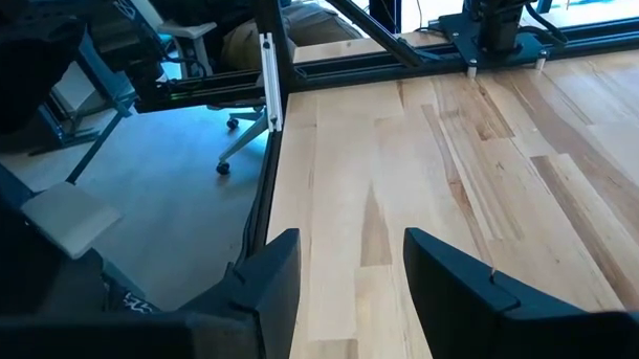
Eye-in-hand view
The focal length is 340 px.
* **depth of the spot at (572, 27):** 577 millimeters
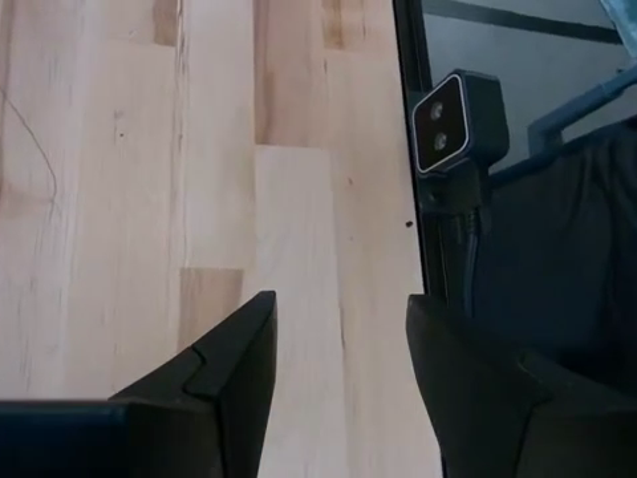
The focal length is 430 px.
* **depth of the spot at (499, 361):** 70 millimeters
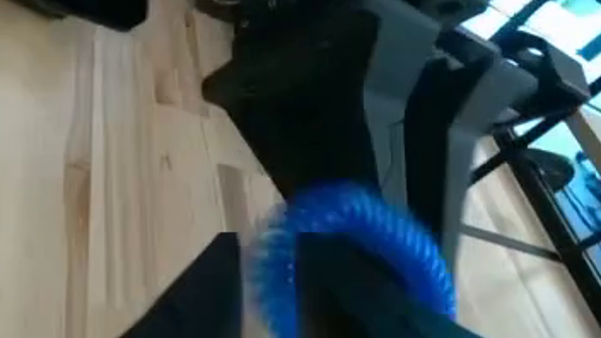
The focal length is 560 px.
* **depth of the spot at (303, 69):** 136 millimeters
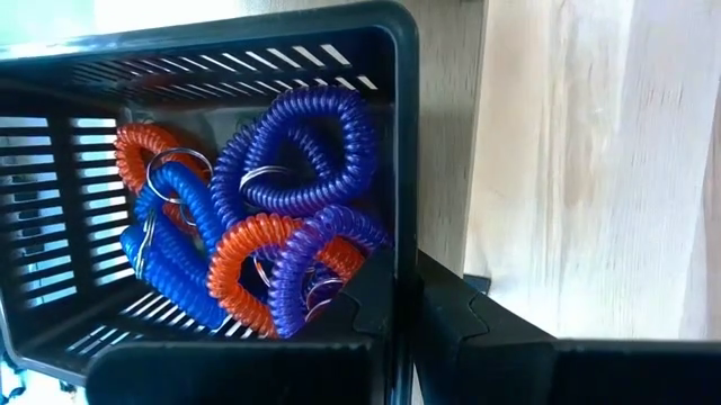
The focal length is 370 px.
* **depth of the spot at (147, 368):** 35 millimeters
